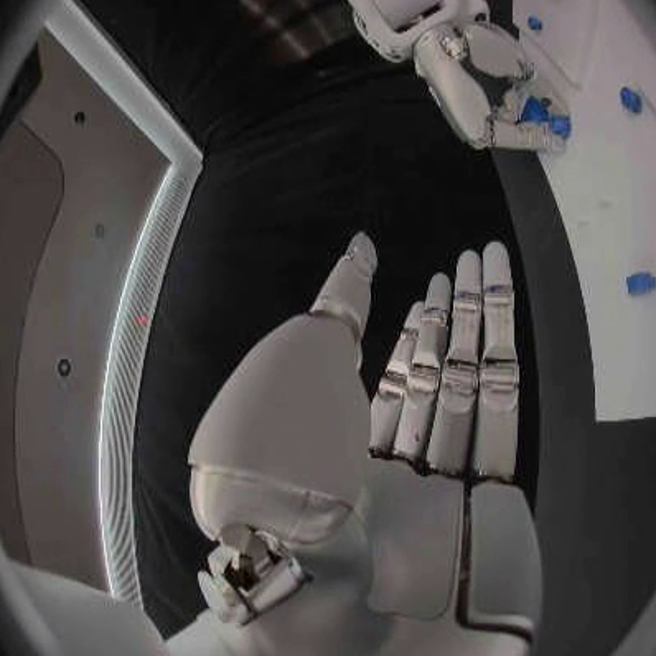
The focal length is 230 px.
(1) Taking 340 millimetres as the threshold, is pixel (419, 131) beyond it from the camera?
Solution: Yes
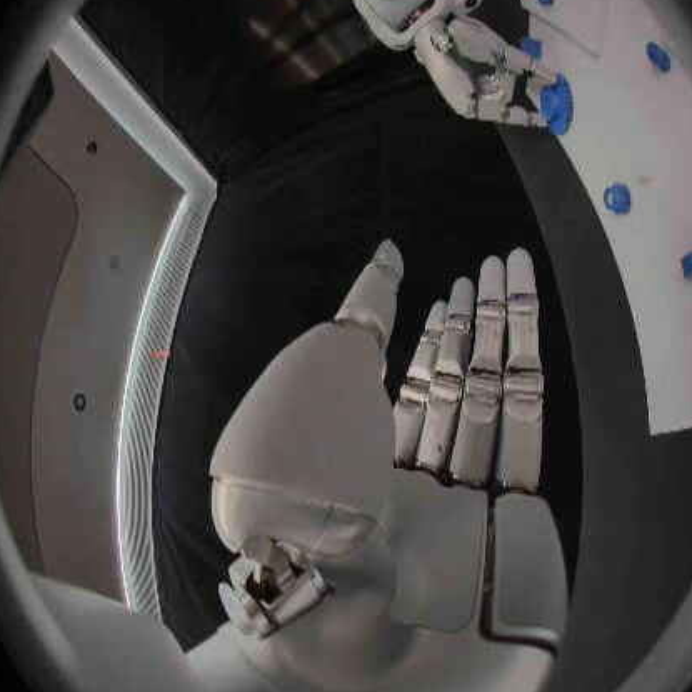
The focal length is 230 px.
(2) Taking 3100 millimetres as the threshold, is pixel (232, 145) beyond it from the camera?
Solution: No
